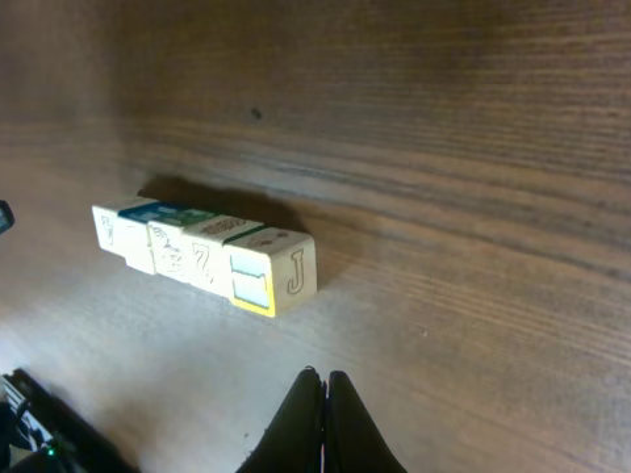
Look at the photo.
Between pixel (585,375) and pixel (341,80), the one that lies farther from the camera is pixel (341,80).
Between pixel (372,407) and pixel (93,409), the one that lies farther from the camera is pixel (93,409).
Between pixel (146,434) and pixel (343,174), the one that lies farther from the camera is pixel (146,434).
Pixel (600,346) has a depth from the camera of 137 mm.
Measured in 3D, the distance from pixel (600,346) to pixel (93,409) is 483 mm.
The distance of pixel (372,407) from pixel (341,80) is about 151 mm.
